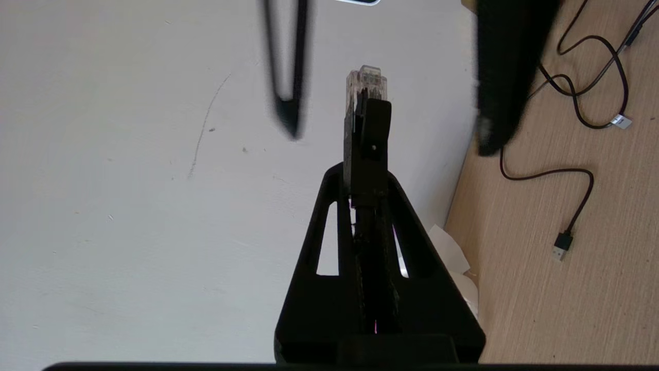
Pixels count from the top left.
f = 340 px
Estimate the distance between the camera and the spot at pixel <254, 113>. (Unit: cm) Tell me briefly.
Roughly 44.0 cm.
How far away from the viewer does the spot at pixel <118, 329> sit (cm)? Answer in a sentence.
I'd estimate 38.5 cm.
The spot at pixel <458, 256> — depth (cm)? Tell me briefly.
Somewhere near 46.4 cm.
